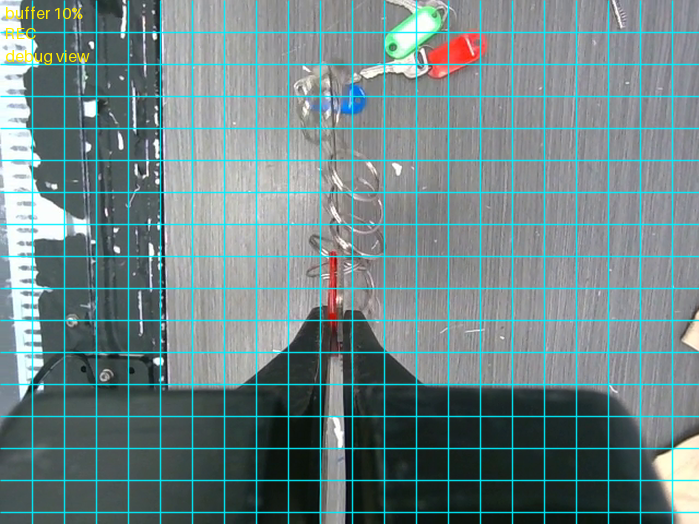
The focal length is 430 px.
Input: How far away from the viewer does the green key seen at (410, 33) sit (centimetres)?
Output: 33.0 cm
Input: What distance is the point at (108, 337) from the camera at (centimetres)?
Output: 36.7 cm
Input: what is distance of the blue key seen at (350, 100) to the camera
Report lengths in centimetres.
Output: 34.1 cm
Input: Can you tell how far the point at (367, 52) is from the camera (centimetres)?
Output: 33.8 cm
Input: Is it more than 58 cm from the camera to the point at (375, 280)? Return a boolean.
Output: false
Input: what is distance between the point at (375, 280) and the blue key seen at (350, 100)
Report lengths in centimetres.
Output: 14.6 cm
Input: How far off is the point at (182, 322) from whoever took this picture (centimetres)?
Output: 36.7 cm
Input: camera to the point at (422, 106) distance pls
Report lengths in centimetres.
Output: 34.4 cm
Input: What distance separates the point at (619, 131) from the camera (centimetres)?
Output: 34.8 cm
